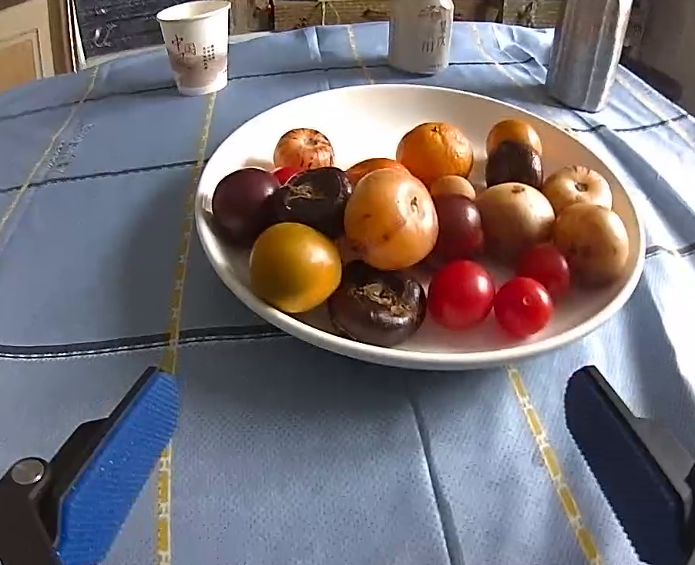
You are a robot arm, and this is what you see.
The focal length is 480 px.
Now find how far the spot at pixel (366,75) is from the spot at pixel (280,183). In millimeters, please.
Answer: approx 270 mm
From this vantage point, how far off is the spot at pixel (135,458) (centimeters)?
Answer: Its depth is about 9.1 cm.
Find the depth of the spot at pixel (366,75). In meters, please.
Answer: I'd say 0.453 m.
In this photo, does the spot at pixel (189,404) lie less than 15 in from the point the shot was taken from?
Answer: yes
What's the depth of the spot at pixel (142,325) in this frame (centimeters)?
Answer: 22.9 cm from the camera.
